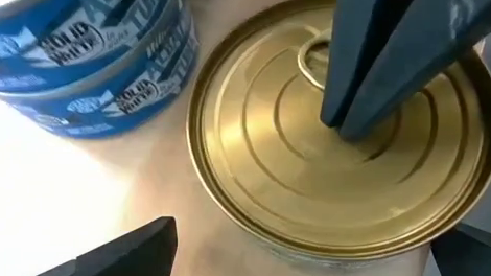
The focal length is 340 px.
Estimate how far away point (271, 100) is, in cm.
9.7
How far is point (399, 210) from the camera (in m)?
0.084
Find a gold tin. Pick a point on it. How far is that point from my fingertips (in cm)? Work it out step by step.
Where the fingertips would meet: at (306, 231), depth: about 11.0 cm
Gold tin: at (342, 201), depth: about 8.6 cm
Forward = object depth - fingertip depth = 8.6 - 11.0 = -2.4 cm
Right of the fingertips: about 0.7 cm
Down from the fingertips: about -1.2 cm
Distance = sqrt(forward^2 + right^2 + down^2) = sqrt((-2.4)^2 + 0.7^2 + (-1.2)^2) = 2.8 cm
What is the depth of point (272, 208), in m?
0.087
